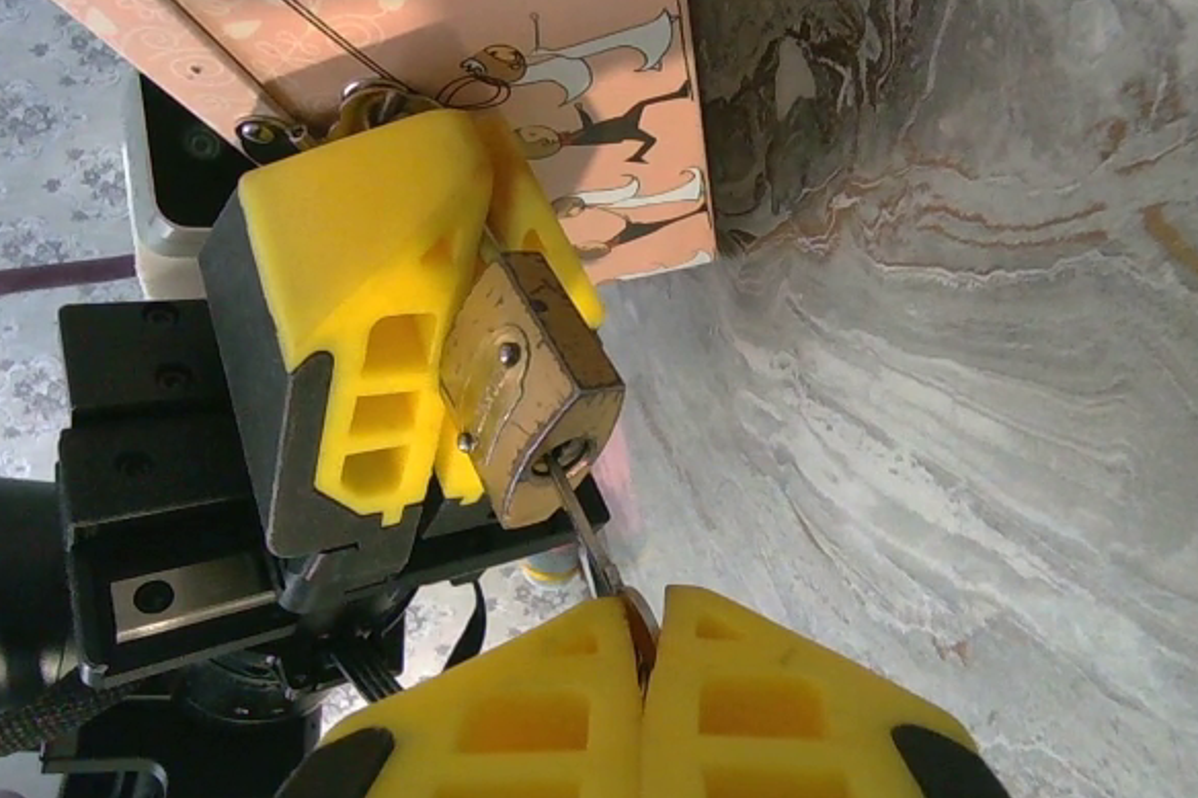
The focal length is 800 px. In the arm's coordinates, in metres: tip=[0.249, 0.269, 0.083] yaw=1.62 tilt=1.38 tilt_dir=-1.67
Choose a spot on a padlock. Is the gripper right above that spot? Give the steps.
Padlock: pixel (532, 386)
Spot straight below the gripper: (1130, 564)
Gap right in the image ≈ -0.026 m
Gap up in the image ≈ 0.023 m
Image right, in the arm's axes = (cos(yaw), sin(yaw)) = (cos(1.62), sin(1.62)) = (-0.049, 0.999)
Image up, in the arm's axes = (-sin(yaw), cos(yaw)) = (-0.999, -0.049)
Move = gap right * image right + gap up * image up = -0.026 * (-0.049, 0.999) + 0.023 * (-0.999, -0.049) = (-0.022, -0.027) m
Goal = tip + move = (0.249, 0.269) + (-0.022, -0.027) = (0.227, 0.242) m
Distance to move = sqrt((-0.022)^2 + (-0.027)^2) = 0.035 m
Lined up (within 0.02 m)? 0.035 >= 0.02, so no
